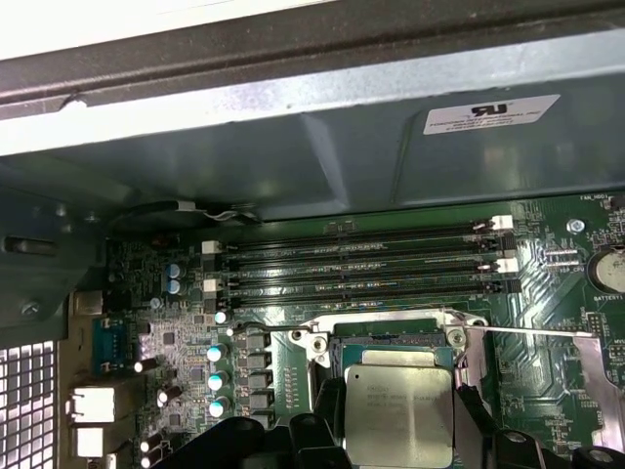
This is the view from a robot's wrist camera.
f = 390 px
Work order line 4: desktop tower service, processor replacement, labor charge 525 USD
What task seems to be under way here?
A gripper seems to be placing a processor into its socket or taking it out.
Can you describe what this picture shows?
It shows the inside of a computer case with a green circuit board, a row of long black memory slots, and a square metal-topped processor between black gripper fingers.
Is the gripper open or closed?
The gripper's black fingers are apart, on either side of the square metal chip.
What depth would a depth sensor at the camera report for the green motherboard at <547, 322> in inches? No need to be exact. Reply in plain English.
It's 7 inches away.
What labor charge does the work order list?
The work order lists a labor charge of 525 USD.
